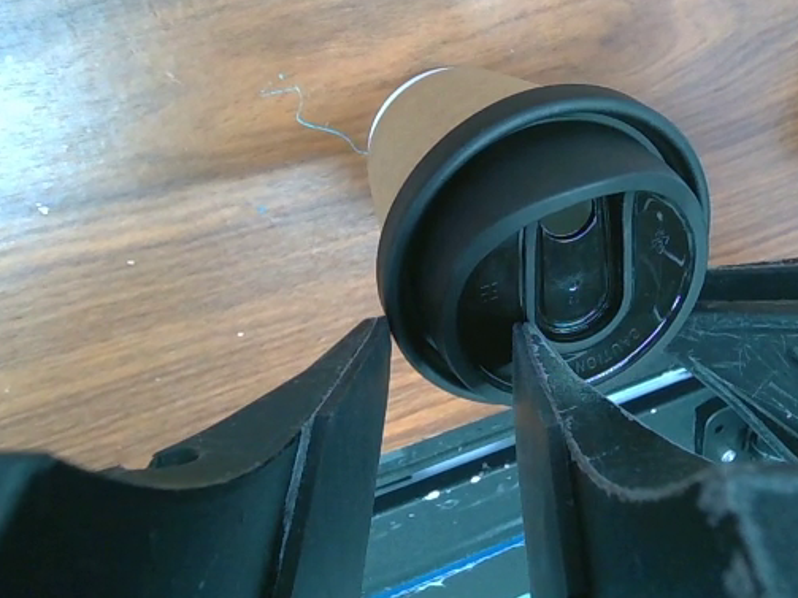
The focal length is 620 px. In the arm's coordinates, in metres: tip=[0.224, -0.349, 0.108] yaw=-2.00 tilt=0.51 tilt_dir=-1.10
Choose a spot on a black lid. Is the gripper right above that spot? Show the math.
Black lid: pixel (548, 180)
Spot straight below the gripper: (448, 333)
Error right in the image ≈ 0.020 m
Error up in the image ≈ 0.039 m
Image right, in the arm's axes = (cos(yaw), sin(yaw)) = (cos(-2.00), sin(-2.00)) = (-0.416, -0.909)
Image up, in the arm's axes = (-sin(yaw), cos(yaw)) = (0.909, -0.416)
Move = error right × image right + error up × image up = 0.020 × (-0.416, -0.909) + 0.039 × (0.909, -0.416) = (0.027, -0.034) m
New position = tip + move = (0.224, -0.349) + (0.027, -0.034) = (0.251, -0.383) m
Length of the move = √(0.027² + (-0.034)²) = 0.043 m
Lined up (within 0.02 m)? 0.043 ≥ 0.02, so no
